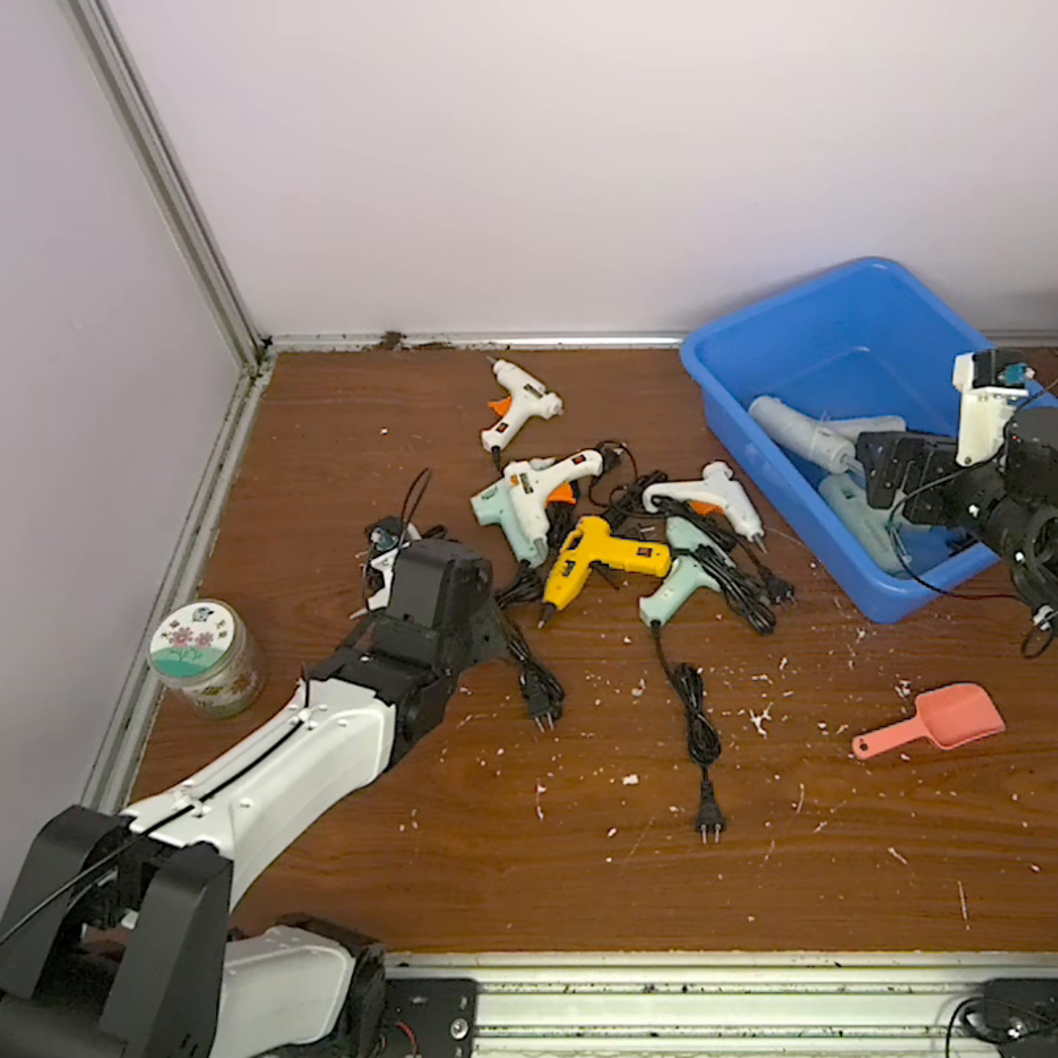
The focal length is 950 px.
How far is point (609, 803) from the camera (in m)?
0.873
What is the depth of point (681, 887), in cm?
82.4
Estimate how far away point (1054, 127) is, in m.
1.019
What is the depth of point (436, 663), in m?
0.695
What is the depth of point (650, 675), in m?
0.949
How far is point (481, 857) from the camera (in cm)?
84.5
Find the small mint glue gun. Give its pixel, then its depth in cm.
(689, 573), 99.3 cm
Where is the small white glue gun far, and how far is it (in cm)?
(527, 397), 117.4 cm
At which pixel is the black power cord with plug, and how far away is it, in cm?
(705, 741), 89.7 cm
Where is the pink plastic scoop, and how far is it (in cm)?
(963, 712), 91.2 cm
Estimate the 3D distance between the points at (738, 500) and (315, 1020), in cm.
62.1
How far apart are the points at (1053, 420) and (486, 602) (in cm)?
47.9
